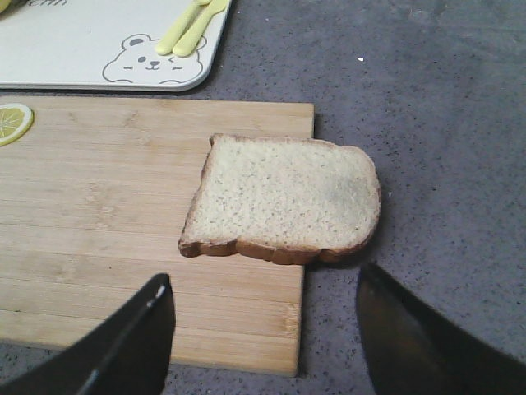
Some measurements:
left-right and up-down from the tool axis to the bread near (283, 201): Right: 1.3 centimetres and down: 4.2 centimetres
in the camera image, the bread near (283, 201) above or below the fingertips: Above
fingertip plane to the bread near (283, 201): 17.5 centimetres
